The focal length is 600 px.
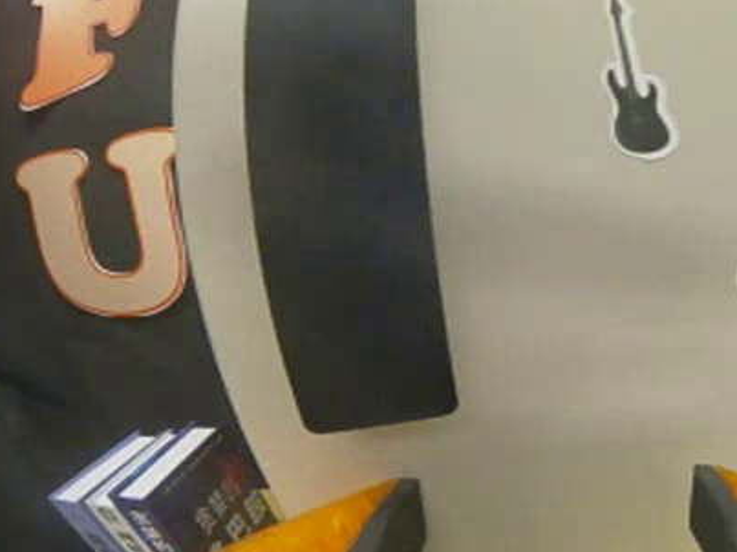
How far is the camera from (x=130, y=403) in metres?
0.836

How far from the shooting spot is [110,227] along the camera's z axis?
78.6 centimetres

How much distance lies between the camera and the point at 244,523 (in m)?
0.534

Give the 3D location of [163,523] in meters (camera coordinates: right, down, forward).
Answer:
(-0.179, 0.219, 0.426)

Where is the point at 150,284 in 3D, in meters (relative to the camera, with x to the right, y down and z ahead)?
(-0.304, 0.012, 0.791)

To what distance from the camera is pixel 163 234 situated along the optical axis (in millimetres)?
774

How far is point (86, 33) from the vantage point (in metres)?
0.779

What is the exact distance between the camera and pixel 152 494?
0.426m

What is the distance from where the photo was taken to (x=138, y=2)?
764 millimetres

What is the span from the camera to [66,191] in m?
0.790

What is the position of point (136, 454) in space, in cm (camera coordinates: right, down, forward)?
(-22.9, 18.3, 51.4)

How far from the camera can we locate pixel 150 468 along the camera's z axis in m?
0.475

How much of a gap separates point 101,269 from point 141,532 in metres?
0.484
